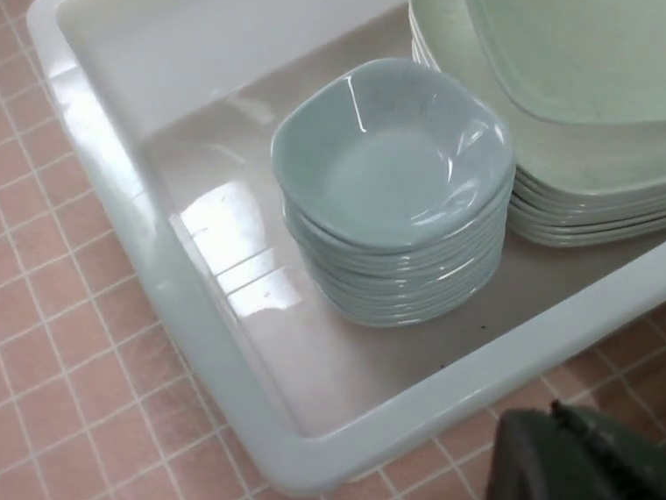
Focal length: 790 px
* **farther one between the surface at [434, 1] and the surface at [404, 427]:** the surface at [434, 1]
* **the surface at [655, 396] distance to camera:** 50.1 cm
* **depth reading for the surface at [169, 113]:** 63.6 cm
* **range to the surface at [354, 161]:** 47.8 cm
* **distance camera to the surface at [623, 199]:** 49.1 cm
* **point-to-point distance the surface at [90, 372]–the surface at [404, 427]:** 27.6 cm
